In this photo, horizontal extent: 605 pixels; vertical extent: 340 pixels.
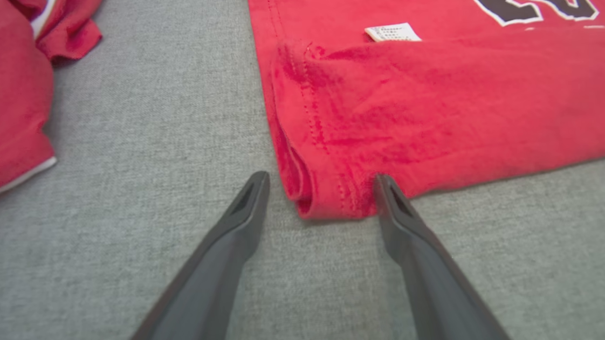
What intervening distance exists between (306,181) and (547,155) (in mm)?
103

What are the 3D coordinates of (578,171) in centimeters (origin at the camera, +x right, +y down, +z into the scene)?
(11.8, 0.1, 10.3)

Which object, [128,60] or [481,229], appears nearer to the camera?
[481,229]

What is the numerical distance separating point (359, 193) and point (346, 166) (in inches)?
0.46

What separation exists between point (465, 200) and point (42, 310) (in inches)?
6.17

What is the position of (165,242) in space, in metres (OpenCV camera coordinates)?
(-0.049, 0.026, 0.096)

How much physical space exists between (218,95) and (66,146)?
7.1 centimetres

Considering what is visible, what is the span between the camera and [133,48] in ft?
0.50

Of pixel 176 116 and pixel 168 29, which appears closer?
pixel 176 116

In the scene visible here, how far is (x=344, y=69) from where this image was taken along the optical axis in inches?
4.63

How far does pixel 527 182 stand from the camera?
0.10 meters

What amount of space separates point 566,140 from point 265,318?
5.60 inches

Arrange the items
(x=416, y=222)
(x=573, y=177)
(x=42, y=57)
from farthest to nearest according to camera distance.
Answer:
(x=42, y=57) → (x=573, y=177) → (x=416, y=222)

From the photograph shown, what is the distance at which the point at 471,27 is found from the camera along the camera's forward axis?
145 mm

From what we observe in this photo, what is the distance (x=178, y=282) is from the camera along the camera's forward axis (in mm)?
64

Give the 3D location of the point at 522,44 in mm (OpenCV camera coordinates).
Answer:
(118, -67, 131)

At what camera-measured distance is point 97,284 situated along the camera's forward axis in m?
0.09

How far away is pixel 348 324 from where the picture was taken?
0.273ft

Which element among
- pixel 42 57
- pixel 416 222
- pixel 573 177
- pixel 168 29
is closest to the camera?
pixel 416 222

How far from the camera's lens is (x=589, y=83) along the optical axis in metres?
0.11

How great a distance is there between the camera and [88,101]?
5.22 inches

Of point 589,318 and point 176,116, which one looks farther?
point 176,116

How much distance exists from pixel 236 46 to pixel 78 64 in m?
0.09
